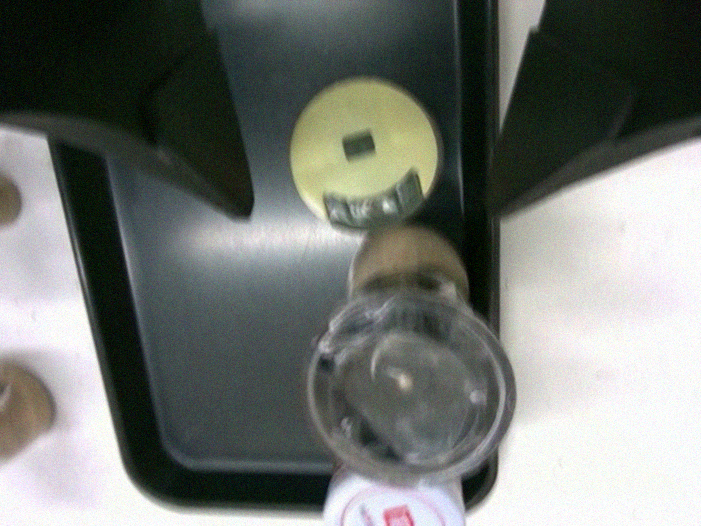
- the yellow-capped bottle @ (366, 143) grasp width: 4.7cm
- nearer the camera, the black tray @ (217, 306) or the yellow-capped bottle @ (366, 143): the yellow-capped bottle
